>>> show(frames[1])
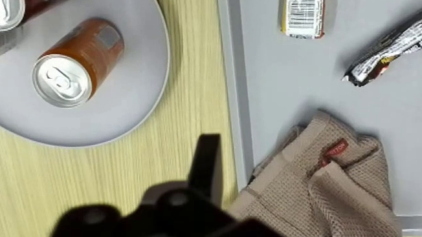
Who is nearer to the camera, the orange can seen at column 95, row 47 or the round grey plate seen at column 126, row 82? the orange can
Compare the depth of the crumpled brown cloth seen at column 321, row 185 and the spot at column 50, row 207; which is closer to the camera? Looks like the crumpled brown cloth seen at column 321, row 185.
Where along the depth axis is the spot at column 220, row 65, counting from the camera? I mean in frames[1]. The spot at column 220, row 65 sits about 52.7 cm away.
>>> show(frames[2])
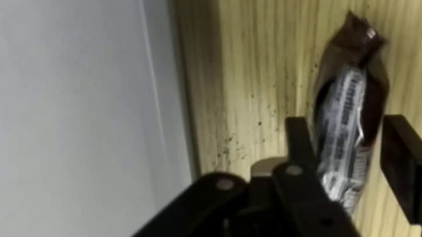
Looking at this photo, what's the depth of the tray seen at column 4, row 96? Roughly 18.9 cm from the viewpoint.
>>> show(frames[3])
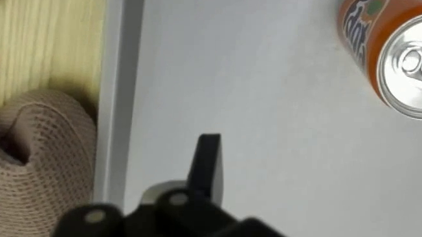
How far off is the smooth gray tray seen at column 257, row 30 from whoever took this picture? Roughly 31.5 cm from the viewpoint.
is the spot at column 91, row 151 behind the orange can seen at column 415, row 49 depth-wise Yes
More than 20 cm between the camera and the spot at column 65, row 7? Yes
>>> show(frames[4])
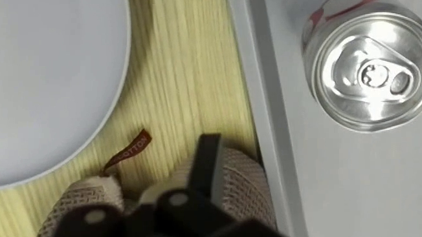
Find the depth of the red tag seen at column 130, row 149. Its depth is about 33.2 cm.
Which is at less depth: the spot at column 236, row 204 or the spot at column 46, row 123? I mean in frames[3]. The spot at column 46, row 123 is closer.
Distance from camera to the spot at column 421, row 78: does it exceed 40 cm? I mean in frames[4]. No
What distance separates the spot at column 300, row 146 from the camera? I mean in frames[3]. It's 34.7 cm away.
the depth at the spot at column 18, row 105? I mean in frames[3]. Estimated at 32.7 cm.
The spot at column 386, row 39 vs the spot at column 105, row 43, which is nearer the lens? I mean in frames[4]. The spot at column 386, row 39, by the look of it.
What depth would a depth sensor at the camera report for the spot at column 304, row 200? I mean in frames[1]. Around 56.6 cm.
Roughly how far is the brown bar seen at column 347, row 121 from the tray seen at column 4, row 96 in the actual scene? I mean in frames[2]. The distance is about 12.8 cm.
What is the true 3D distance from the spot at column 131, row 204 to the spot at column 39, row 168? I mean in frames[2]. It comes to 3.9 cm.
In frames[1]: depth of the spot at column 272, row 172 The depth is 55.8 cm.
